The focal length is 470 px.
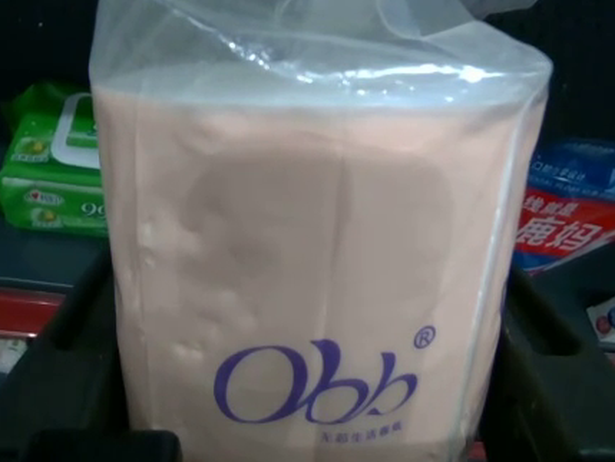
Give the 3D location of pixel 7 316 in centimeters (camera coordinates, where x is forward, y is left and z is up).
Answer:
(33.7, 23.1, -6.6)

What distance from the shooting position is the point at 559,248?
424mm

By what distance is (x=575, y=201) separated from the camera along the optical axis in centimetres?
37.4

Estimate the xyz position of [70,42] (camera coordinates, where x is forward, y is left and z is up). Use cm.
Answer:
(33.9, 18.2, 14.5)

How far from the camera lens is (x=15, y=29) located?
32.6 cm

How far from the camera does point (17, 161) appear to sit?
31.0cm

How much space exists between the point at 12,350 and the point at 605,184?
0.737 metres

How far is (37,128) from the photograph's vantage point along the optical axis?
329mm

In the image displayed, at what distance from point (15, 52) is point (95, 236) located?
156mm

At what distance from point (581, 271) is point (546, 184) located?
23.7 cm

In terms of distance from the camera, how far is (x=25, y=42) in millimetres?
334

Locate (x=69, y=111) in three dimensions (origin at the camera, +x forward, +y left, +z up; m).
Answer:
(0.344, 0.185, 0.093)

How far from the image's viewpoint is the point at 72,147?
32.7 centimetres

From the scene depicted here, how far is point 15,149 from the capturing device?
0.314 meters

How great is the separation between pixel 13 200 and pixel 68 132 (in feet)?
0.210

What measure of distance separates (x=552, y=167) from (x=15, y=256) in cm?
40.6

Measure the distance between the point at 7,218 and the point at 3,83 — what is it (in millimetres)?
115

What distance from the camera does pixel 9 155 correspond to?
31.3cm
